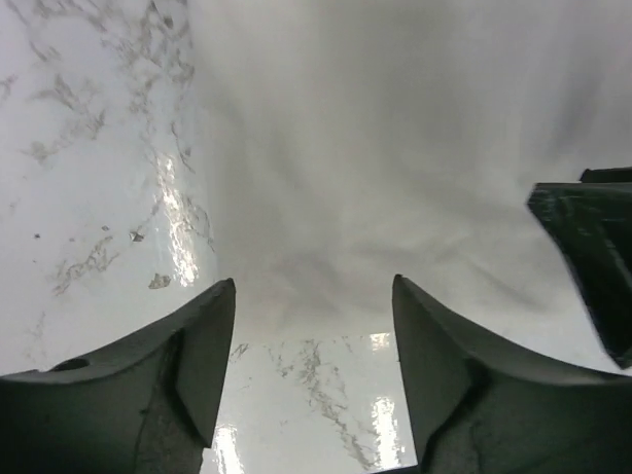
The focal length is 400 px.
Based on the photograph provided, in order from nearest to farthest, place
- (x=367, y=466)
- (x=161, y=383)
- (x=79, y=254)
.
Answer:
(x=161, y=383)
(x=79, y=254)
(x=367, y=466)

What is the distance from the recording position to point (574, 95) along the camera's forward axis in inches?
8.03

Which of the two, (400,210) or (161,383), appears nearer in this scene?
(161,383)

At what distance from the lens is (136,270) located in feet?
0.645

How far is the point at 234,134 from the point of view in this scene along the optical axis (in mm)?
188

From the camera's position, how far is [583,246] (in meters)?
0.153

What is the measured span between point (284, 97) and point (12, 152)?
124 mm

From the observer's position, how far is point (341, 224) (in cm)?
20.4

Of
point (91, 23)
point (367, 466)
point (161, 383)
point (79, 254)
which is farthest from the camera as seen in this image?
point (367, 466)

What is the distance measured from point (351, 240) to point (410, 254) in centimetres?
3.3

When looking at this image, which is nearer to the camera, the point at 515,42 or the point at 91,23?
the point at 91,23

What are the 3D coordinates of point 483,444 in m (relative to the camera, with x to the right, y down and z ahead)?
(0.029, 0.036, 0.070)

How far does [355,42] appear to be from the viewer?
7.26 inches

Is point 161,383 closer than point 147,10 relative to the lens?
Yes

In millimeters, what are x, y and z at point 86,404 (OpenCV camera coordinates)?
(-31, 23, 54)

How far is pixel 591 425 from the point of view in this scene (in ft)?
0.154

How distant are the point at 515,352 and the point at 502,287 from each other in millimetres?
157

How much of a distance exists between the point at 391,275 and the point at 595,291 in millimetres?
92

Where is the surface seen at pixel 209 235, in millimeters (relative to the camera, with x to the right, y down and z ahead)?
(-52, 0, 197)

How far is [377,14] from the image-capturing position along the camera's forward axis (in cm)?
18.3

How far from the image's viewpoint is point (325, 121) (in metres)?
0.191

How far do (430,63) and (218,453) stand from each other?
0.774 ft

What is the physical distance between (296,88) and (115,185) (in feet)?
0.312
